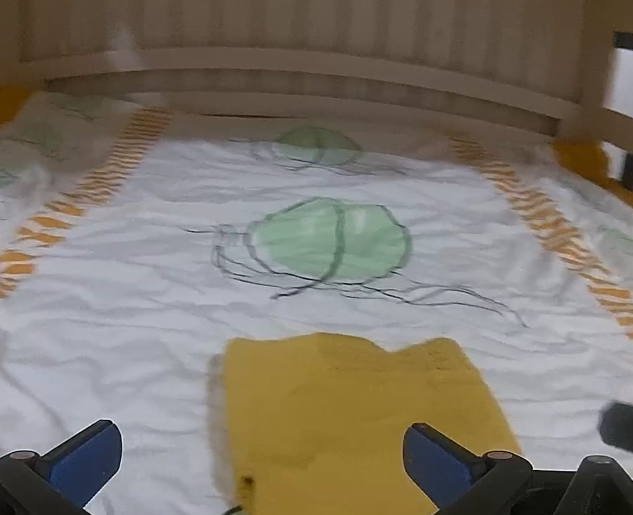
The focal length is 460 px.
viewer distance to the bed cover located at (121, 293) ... 467 millimetres.
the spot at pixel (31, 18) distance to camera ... 1113 millimetres.
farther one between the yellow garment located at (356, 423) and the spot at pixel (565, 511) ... The yellow garment located at (356, 423).
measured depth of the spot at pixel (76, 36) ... 1170 millimetres.
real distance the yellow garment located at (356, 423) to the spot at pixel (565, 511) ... 254 millimetres.
